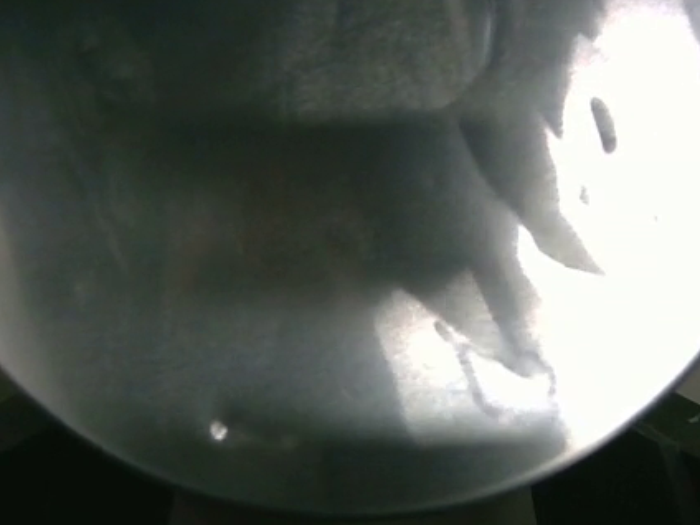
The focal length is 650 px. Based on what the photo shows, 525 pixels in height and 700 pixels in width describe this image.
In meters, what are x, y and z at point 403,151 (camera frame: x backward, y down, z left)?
(-0.060, -0.010, -0.005)

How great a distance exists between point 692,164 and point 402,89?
0.028 m

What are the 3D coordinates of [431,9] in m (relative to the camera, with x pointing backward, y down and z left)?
(-0.063, -0.025, -0.008)

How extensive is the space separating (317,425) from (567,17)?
0.045 meters

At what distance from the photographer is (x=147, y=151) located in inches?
2.38

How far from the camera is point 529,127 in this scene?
6.0 cm

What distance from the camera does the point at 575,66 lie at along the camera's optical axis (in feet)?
0.200

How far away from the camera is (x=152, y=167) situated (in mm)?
60

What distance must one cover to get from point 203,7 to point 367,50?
1.7 cm

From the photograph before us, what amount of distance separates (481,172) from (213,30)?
30mm

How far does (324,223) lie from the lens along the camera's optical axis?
5.9cm

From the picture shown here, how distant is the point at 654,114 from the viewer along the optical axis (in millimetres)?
60

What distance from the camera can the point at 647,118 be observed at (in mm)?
60

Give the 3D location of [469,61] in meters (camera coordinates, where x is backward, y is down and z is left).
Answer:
(-0.061, -0.019, -0.012)

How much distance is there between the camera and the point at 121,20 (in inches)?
2.48

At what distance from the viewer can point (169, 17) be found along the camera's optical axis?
0.207ft

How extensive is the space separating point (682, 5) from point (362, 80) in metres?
0.032

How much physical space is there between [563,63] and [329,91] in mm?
23
